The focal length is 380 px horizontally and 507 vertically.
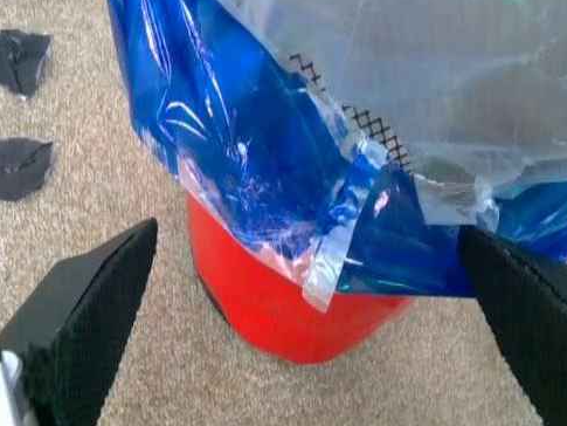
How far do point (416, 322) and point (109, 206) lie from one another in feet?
0.891

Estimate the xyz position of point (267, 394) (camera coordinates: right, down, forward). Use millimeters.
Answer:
(-12, 100, 275)

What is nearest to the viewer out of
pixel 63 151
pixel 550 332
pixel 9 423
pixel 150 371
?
pixel 9 423

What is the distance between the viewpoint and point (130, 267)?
103mm

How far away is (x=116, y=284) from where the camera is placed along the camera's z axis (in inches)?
3.79

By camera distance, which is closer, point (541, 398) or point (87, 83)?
point (541, 398)

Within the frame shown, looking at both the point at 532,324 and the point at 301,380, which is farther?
the point at 301,380

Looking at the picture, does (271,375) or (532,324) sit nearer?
(532,324)

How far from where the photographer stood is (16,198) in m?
0.288

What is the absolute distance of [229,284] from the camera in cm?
25.0

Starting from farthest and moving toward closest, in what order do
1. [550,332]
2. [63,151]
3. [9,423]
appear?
[63,151] > [550,332] > [9,423]

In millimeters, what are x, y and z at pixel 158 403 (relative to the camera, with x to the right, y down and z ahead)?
(-86, 98, 254)

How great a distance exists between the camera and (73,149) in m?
0.318

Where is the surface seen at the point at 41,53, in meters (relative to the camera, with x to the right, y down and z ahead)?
(-0.225, -0.111, 0.349)

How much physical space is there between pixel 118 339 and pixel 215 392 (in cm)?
18.2

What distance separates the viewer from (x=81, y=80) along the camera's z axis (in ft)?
1.147

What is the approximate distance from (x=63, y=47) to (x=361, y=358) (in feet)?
1.140

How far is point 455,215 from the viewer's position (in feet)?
0.398

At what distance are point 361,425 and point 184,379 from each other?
0.441 ft

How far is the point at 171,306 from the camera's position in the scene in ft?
0.936

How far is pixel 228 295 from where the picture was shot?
26.1 centimetres

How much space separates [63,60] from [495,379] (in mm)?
446

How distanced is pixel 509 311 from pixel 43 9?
43.7 centimetres
